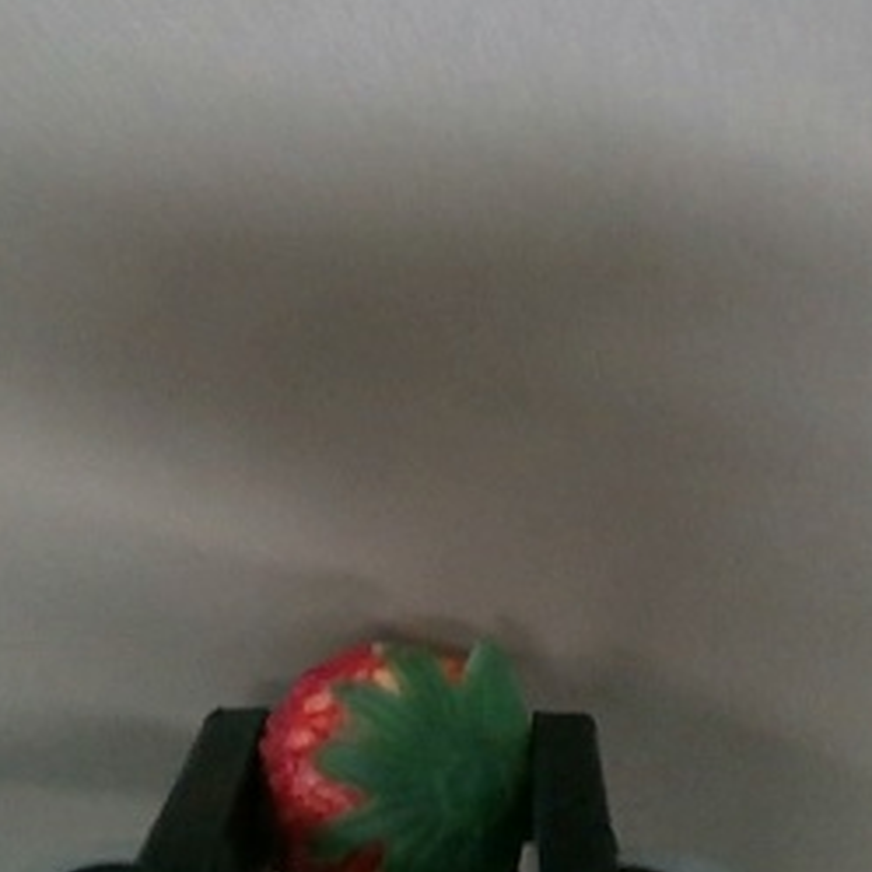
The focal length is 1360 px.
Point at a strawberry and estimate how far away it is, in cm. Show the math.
Location: (393, 754)
Edge pixels: (266, 787), (525, 796)
Apparent size = √((525 - 266)² + (796 - 787)²) = 259 px
Physical size ≈ 2.7 cm
Depth = focal length × physical size / apparent size = 1360 × 2.7 / 259 = 14.2 cm
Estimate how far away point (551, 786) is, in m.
0.141
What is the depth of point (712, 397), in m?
0.152
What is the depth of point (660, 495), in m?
0.154
